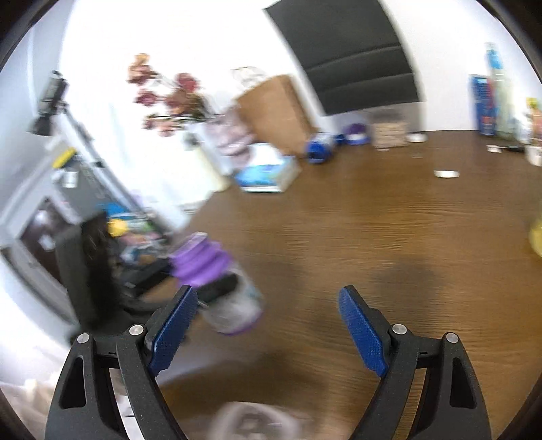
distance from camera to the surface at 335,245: 12.6 in
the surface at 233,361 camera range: 10.0 in
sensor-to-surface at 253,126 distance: 24.7 in
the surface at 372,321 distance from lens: 3.0 in
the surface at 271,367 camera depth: 8.9 in
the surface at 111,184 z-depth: 77.5 in
